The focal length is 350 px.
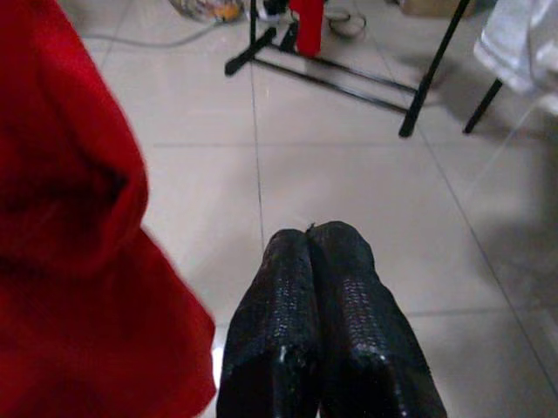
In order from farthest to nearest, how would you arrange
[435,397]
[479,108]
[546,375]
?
[479,108] > [546,375] > [435,397]

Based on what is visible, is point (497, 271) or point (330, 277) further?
point (497, 271)

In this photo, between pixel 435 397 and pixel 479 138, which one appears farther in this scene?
pixel 479 138

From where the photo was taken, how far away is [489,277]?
2.677 feet

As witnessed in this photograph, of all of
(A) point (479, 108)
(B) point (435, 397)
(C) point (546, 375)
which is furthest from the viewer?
(A) point (479, 108)

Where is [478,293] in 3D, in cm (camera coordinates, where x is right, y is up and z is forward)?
(45.5, -20.3, 79.9)

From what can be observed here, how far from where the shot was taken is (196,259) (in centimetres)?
80.6

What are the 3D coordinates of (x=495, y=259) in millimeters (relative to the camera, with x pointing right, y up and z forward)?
(518, -131, 836)

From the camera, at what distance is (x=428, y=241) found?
2.806 feet

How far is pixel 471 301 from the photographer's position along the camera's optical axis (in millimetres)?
790

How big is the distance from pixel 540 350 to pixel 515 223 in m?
0.302

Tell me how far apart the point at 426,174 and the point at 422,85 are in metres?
0.328

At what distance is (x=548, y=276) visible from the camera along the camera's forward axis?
81.9 centimetres

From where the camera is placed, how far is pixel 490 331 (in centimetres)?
75.9

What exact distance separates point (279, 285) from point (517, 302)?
0.928 metres

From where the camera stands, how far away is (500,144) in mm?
1044

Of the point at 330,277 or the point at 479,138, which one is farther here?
the point at 479,138

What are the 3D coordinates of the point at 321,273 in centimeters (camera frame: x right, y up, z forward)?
(0.9, -1.4, 7.2)

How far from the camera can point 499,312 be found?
78.0 cm

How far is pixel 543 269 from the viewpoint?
0.826 metres

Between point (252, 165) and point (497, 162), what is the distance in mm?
697

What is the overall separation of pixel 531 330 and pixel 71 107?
0.948 meters

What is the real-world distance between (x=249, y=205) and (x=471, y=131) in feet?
2.378
